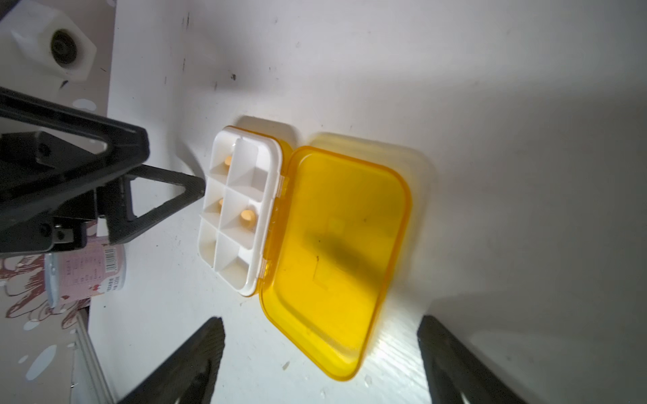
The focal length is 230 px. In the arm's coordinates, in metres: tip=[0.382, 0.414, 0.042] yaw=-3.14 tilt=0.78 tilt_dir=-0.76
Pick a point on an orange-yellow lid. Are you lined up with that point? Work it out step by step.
Orange-yellow lid: pixel (336, 258)
Where the gripper would land, going straight down: (353, 307)
Offset right in the picture ~ -0.009 m
Offset up in the picture ~ 0.022 m
Picture right, in the arm's axes = (cos(yaw), sin(yaw)) = (cos(-3.14), sin(-3.14)) = (-1.000, -0.002)
Picture up, in the arm's axes = (-sin(yaw), cos(yaw)) = (0.002, -1.000)
Move = offset right * picture right + offset up * picture up = -0.009 * (-1.000, -0.002) + 0.022 * (0.002, -1.000) = (0.009, -0.022) m
New position = tip + move = (0.382, 0.414) + (0.009, -0.022) = (0.391, 0.392) m
Distance to move = sqrt(0.009**2 + (-0.022)**2) = 0.024 m
Lined up (within 0.02 m)? 0.024 >= 0.02, so no
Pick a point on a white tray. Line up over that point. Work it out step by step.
White tray: pixel (241, 210)
Where the gripper would land, going straight down: (353, 307)
Offset right in the picture ~ -0.075 m
Offset up in the picture ~ 0.046 m
Picture right, in the arm's axes = (cos(yaw), sin(yaw)) = (cos(-3.14), sin(-3.14)) = (-1.000, -0.002)
Picture up, in the arm's axes = (-sin(yaw), cos(yaw)) = (0.002, -1.000)
Move = offset right * picture right + offset up * picture up = -0.075 * (-1.000, -0.002) + 0.046 * (0.002, -1.000) = (0.075, -0.046) m
New position = tip + move = (0.382, 0.414) + (0.075, -0.046) = (0.457, 0.368) m
Distance to move = sqrt(0.075**2 + (-0.046)**2) = 0.088 m
Lined up before moving (within 0.02 m)? 0.088 >= 0.02, so no
